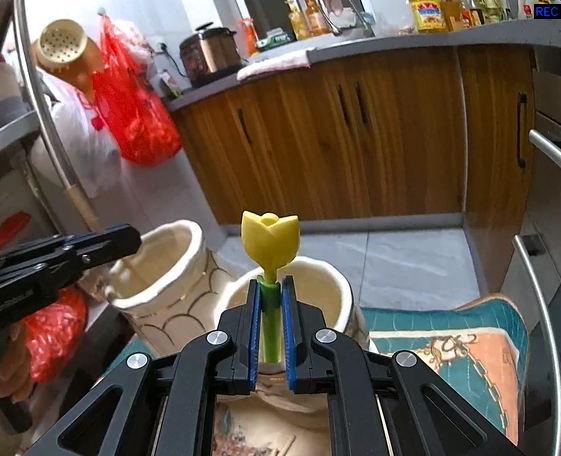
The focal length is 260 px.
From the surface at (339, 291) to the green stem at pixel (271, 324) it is 0.04 metres.
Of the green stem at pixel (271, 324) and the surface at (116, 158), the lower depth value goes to the green stem at pixel (271, 324).
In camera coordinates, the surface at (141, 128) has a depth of 0.79 metres.
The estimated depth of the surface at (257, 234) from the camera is 0.10 metres.
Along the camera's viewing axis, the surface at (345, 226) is 1.14 metres out.
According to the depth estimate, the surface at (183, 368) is 0.06 metres from the camera.
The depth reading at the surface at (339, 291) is 0.14 metres.
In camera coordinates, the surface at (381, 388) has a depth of 0.06 metres.
